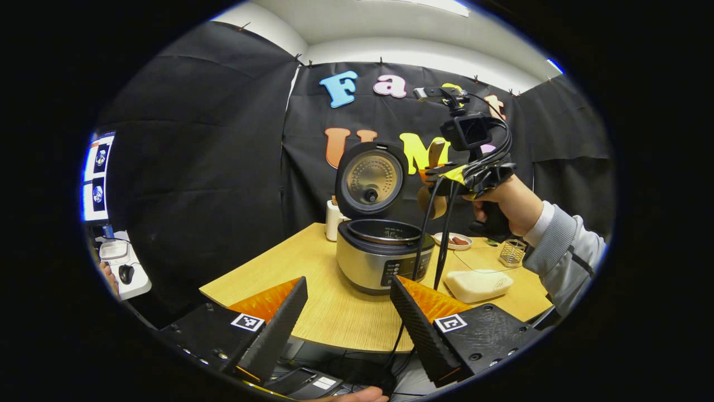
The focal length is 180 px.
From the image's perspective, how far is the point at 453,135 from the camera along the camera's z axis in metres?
0.195

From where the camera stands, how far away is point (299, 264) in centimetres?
48.4

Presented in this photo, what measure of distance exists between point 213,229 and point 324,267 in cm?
64.4

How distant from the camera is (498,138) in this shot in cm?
89.7

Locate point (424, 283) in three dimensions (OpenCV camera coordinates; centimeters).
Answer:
(18.5, 24.6, 40.9)

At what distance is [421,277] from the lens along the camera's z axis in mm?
370

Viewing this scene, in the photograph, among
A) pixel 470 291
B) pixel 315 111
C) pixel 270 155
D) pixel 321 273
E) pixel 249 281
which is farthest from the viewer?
pixel 315 111

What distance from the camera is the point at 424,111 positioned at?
994 mm

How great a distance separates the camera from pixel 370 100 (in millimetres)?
1007

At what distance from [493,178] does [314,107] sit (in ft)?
3.887

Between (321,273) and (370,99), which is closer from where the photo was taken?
(321,273)

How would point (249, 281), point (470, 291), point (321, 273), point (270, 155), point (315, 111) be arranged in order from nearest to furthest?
1. point (470, 291)
2. point (249, 281)
3. point (321, 273)
4. point (270, 155)
5. point (315, 111)

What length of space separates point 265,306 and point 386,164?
49.5 cm

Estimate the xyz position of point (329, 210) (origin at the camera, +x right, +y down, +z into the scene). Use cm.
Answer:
(-10.9, 3.6, 71.9)

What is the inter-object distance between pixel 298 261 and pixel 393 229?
1.029 feet

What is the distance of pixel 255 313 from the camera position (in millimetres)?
76

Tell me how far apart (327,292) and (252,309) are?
319 mm

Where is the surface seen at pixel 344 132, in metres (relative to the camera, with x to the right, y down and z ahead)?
(-0.073, -0.502, 1.037)

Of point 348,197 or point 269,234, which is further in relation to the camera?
point 269,234

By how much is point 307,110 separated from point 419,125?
76.3 centimetres

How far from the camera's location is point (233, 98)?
0.613m

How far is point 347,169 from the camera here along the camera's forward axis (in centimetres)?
47.4

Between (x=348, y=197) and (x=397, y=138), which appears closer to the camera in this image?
(x=348, y=197)
